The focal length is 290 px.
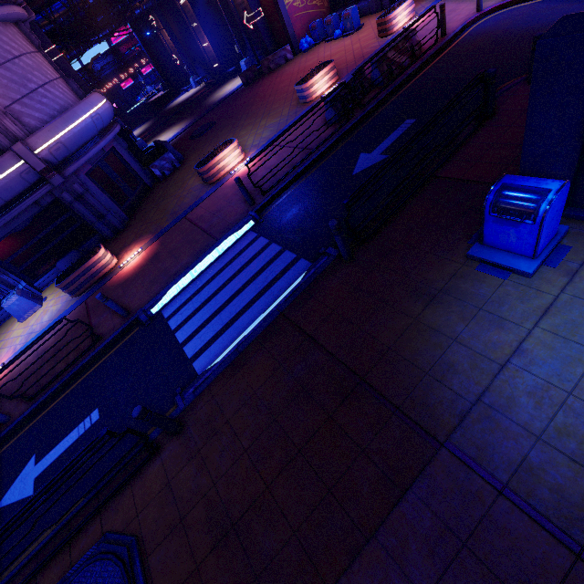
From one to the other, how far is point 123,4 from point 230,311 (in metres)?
25.1

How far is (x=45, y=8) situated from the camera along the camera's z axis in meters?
17.3

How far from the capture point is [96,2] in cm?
1936

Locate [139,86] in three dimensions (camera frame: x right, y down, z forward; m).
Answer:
(-30.60, -41.20, 58.47)

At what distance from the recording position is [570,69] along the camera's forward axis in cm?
371

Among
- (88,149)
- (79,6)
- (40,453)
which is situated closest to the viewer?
(40,453)

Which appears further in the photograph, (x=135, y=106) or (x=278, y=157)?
(x=135, y=106)

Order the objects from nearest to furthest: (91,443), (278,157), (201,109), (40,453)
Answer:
1. (91,443)
2. (40,453)
3. (278,157)
4. (201,109)

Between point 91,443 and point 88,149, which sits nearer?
point 91,443

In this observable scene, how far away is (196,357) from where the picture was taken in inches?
279

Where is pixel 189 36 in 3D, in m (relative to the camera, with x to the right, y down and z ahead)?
(-10.86, -26.98, 30.89)

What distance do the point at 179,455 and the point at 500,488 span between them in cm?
499

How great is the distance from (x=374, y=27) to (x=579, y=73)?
62.9ft

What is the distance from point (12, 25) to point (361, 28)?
18.3 meters

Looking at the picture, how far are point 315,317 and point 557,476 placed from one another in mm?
4032

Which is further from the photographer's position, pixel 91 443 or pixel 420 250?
pixel 420 250

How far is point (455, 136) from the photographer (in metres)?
7.18

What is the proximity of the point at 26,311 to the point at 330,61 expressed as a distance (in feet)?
58.9

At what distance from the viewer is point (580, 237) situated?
472 centimetres

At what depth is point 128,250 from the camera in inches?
495

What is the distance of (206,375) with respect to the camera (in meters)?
6.31

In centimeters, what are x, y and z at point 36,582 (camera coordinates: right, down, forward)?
(-443, 504, 507)

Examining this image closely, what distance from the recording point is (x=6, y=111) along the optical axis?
11.0 m
